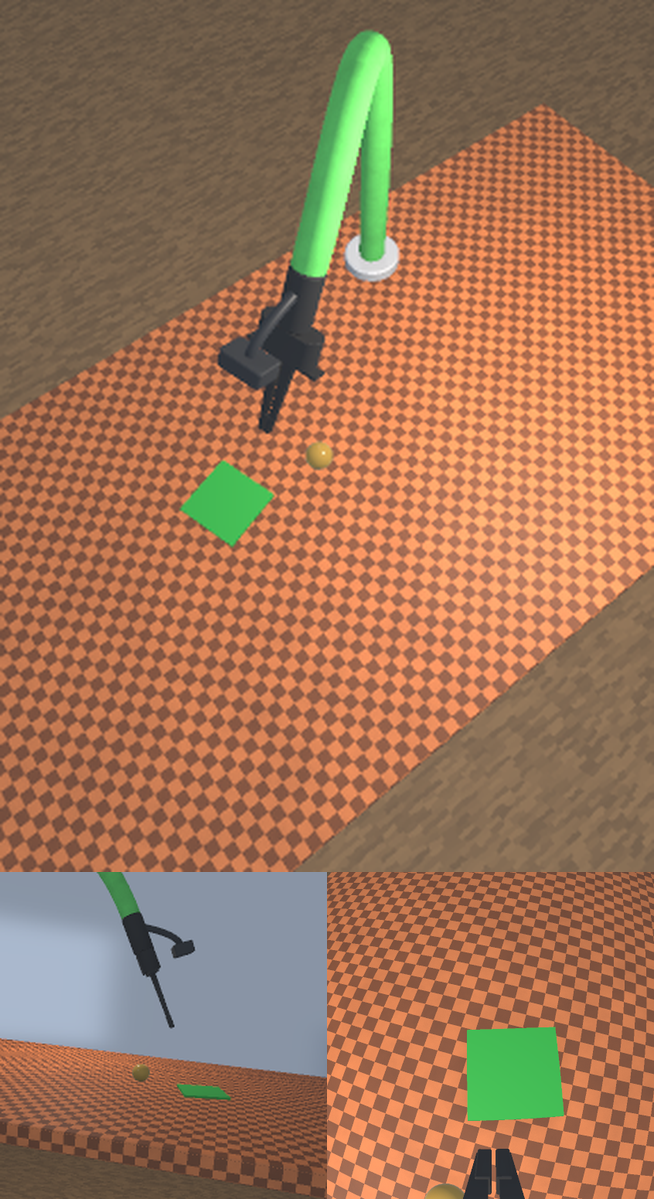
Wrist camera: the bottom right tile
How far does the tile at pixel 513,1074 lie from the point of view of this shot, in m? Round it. approx. 0.28 m
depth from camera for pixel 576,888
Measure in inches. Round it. approx. 15 in
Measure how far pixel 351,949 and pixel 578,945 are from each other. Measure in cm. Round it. approx. 31 cm
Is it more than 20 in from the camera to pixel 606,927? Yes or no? no
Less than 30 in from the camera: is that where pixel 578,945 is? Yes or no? yes
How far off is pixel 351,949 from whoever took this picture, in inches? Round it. approx. 14 in
